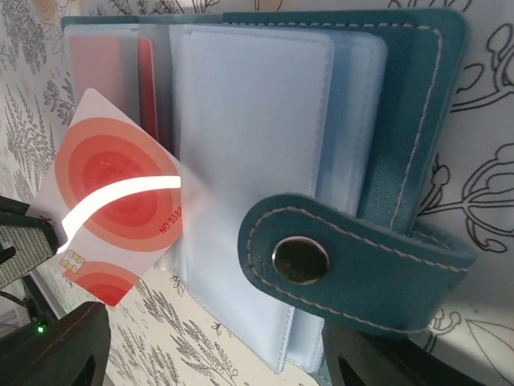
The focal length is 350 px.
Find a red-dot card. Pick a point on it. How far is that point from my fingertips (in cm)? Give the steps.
Where the fingertips would meet: pixel (220, 318), depth ≈ 9.5 cm
Red-dot card: pixel (106, 200), depth ≈ 12.8 cm
Ahead = object depth - fingertip depth = 12.8 - 9.5 = 3.3 cm
Right of the fingertips ≈ -4.2 cm
Down from the fingertips ≈ -3.2 cm
Straight-line distance = √(ahead² + right² + down²) = √(3.3² + (-4.2)² + (-3.2)²) = 6.2 cm
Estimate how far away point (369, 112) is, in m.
0.065
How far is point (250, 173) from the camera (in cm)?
8.9
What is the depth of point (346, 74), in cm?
6.5
